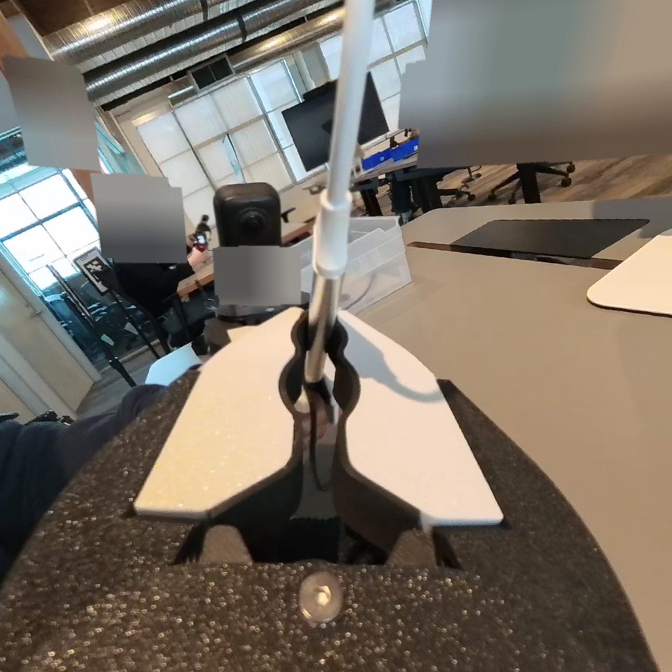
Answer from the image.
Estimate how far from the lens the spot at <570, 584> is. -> about 5.8 cm
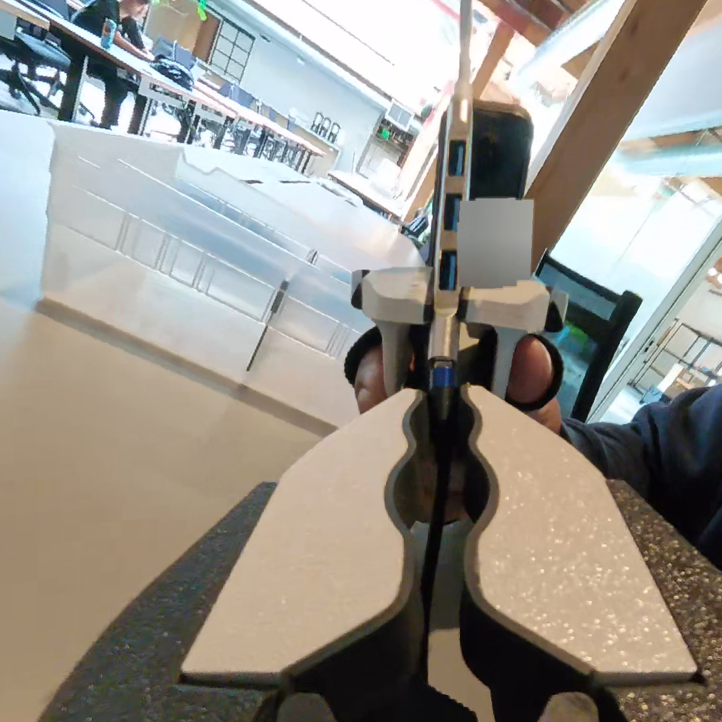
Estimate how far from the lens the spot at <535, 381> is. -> about 18.4 cm
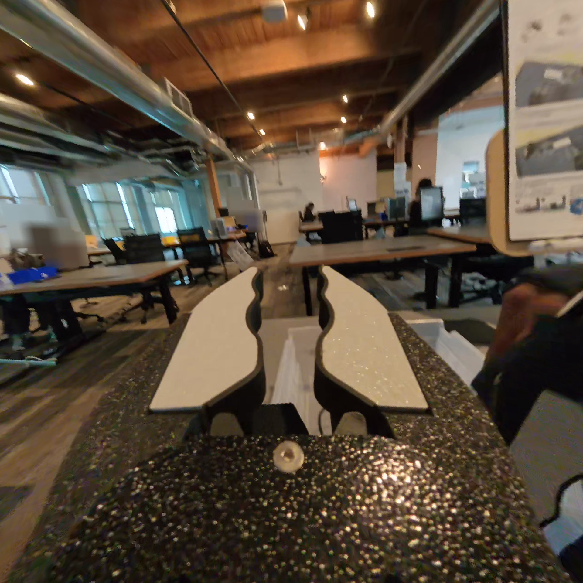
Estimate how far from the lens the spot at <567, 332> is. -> about 10.1 cm
